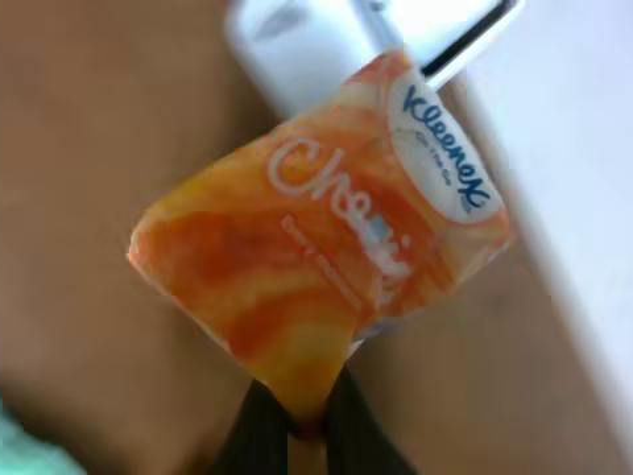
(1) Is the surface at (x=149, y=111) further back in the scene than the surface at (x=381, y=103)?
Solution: Yes
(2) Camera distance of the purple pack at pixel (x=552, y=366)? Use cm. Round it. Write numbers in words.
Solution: No purple pack in this image
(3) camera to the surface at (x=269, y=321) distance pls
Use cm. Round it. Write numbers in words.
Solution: Eight centimetres
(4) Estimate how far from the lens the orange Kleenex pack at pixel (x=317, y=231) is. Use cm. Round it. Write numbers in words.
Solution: Eight centimetres
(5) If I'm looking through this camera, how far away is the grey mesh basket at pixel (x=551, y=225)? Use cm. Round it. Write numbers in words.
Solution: Not in the image
